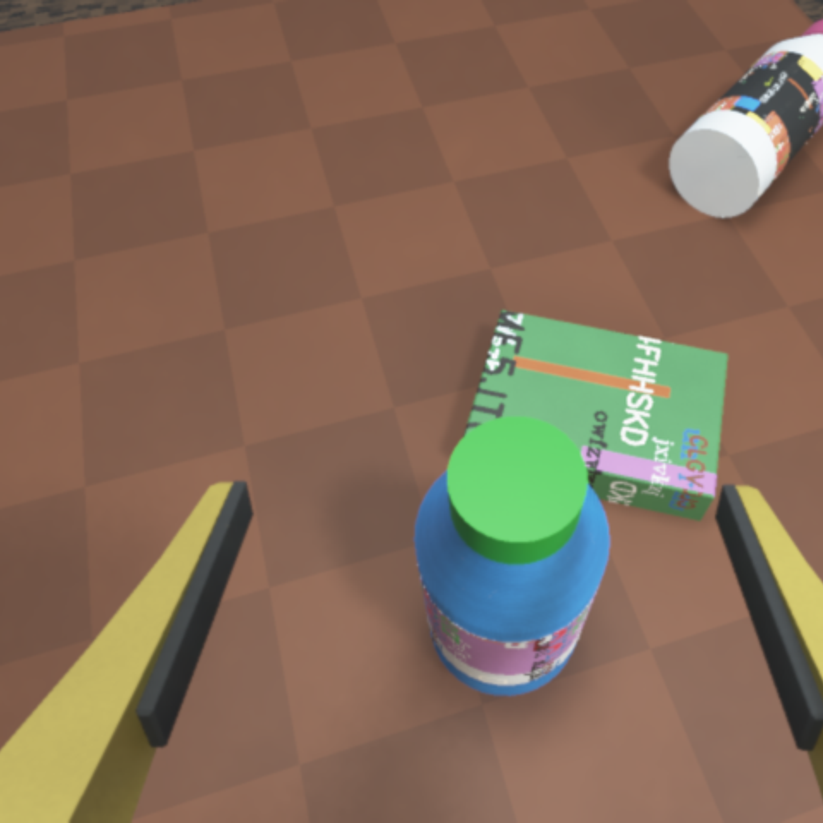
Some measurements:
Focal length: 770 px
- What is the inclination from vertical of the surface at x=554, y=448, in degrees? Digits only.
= 90
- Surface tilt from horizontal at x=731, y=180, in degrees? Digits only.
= 90
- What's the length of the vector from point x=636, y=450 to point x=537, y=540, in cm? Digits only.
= 11.2
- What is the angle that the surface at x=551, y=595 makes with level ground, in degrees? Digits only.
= 61
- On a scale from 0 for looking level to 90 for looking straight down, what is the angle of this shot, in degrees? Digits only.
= 58
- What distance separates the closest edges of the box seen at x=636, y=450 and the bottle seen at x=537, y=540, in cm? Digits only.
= 2.5
